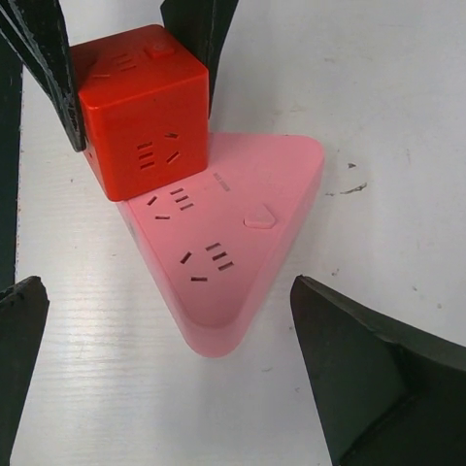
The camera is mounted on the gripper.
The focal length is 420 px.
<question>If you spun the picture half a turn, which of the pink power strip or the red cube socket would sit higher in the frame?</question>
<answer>The pink power strip.</answer>
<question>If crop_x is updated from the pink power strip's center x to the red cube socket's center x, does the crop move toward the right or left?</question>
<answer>Left.</answer>
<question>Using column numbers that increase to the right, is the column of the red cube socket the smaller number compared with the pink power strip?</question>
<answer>Yes.</answer>
